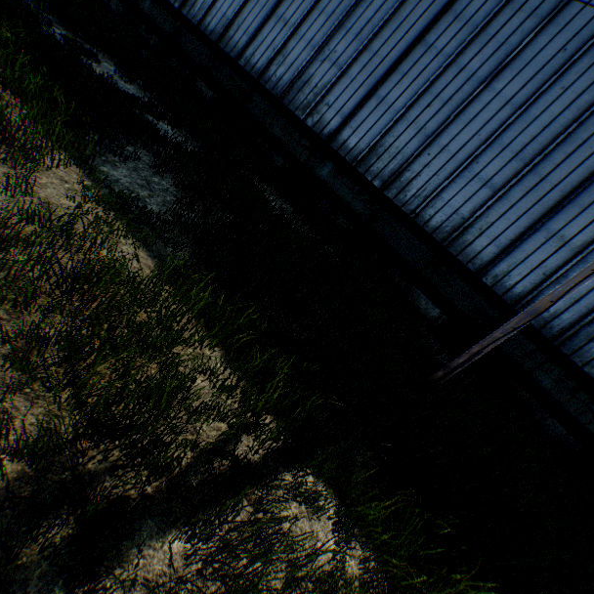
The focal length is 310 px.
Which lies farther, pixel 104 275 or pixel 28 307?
pixel 104 275

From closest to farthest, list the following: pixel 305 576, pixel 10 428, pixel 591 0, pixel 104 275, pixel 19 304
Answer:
pixel 10 428
pixel 305 576
pixel 19 304
pixel 104 275
pixel 591 0

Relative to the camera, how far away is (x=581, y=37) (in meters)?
9.43

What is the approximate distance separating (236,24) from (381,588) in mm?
17959

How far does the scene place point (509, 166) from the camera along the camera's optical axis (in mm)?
10002

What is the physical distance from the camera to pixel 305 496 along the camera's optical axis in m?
2.92

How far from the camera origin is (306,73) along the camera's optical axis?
12188mm

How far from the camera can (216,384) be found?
138 inches

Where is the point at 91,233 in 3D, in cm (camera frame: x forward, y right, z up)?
(367, -246, 76)

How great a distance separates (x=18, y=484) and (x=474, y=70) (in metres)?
14.2

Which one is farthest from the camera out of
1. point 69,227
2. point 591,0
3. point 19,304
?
point 591,0

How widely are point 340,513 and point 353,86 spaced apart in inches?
521

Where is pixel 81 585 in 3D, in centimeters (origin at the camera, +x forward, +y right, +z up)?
(183, -126, -169)

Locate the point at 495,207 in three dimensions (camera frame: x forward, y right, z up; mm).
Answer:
(10117, 6364, 2875)

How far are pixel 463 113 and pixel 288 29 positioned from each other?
7.79 metres

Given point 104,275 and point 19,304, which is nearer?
point 19,304

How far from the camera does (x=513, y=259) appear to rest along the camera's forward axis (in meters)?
9.97

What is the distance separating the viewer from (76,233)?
3.58 metres

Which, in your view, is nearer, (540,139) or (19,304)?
(19,304)

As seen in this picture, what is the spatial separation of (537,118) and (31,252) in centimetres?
1316

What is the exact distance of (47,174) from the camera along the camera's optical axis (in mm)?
4178

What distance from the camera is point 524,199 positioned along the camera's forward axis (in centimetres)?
988

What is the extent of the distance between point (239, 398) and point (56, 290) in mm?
2192
